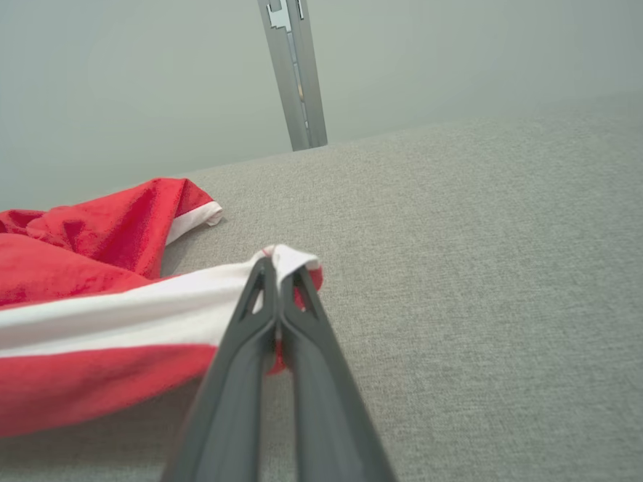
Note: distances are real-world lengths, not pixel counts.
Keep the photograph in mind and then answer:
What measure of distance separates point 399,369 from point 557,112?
35.4cm

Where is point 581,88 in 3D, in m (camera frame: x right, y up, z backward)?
(0.450, 0.267, -0.681)

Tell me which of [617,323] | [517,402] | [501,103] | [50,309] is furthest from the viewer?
[501,103]

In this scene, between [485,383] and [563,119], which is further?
[563,119]

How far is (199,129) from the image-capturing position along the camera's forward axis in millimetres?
698

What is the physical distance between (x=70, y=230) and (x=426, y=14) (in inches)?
24.78

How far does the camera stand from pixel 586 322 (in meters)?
0.195

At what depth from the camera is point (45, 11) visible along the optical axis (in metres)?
0.549

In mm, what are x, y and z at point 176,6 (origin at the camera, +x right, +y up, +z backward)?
(-242, 399, -567)

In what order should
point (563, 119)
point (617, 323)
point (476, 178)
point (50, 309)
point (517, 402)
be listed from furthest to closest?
point (563, 119)
point (476, 178)
point (617, 323)
point (517, 402)
point (50, 309)

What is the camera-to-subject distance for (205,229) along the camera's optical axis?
30.5cm

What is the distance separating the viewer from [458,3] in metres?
0.600

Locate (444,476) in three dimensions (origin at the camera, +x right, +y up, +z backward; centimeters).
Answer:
(4.9, -9.5, -15.2)

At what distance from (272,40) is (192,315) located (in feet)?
2.055

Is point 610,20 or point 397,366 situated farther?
point 610,20

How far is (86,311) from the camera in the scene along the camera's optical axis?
4.53 inches

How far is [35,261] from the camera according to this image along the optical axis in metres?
0.164

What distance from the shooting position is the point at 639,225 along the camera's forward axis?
0.796ft

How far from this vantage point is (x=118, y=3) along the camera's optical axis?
0.555 m

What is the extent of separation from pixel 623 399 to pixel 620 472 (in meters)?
0.032

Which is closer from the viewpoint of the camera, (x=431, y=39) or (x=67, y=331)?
(x=67, y=331)

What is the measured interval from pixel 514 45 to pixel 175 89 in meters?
0.598

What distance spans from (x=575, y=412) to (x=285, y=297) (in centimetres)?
15.1
